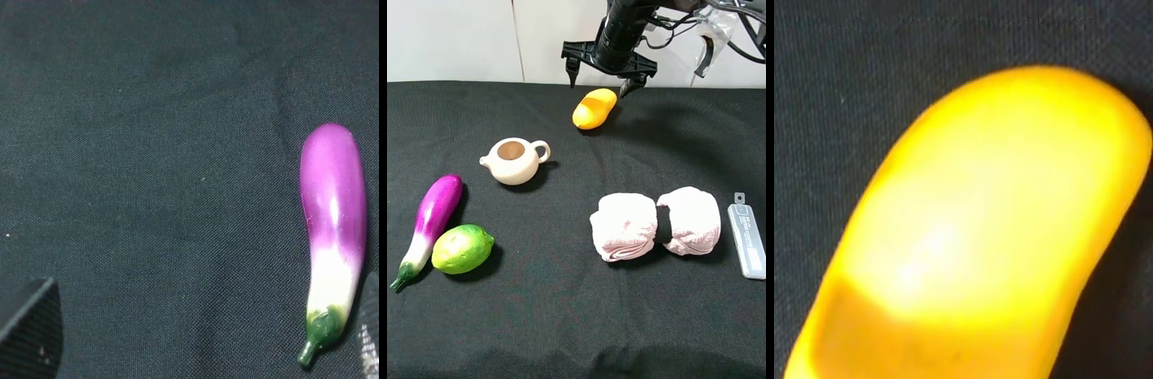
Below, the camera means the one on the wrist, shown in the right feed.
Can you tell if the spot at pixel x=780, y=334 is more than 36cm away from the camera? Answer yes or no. No
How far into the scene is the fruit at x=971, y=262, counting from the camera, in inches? 5.7in or so.
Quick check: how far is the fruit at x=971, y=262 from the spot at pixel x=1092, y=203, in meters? I'd say 0.030m.
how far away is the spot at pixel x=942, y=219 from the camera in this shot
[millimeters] I'd say 146mm.
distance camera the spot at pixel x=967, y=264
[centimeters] Looks like 14.4cm.
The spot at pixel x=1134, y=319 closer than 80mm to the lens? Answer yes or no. No
